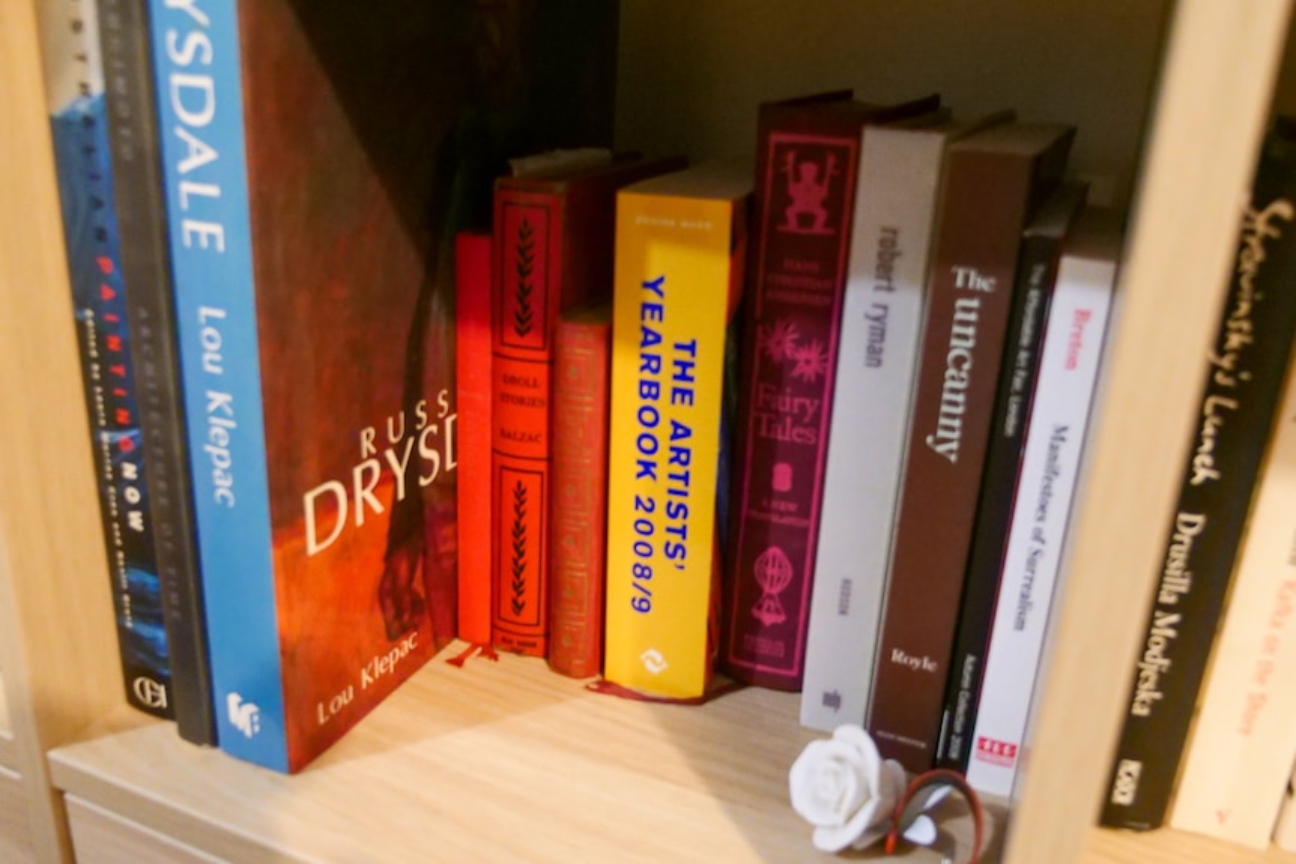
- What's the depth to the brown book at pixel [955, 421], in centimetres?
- 57 cm
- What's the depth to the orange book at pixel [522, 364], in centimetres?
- 63 cm
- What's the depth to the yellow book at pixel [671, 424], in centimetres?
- 62 cm
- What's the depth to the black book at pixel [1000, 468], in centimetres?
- 57 cm
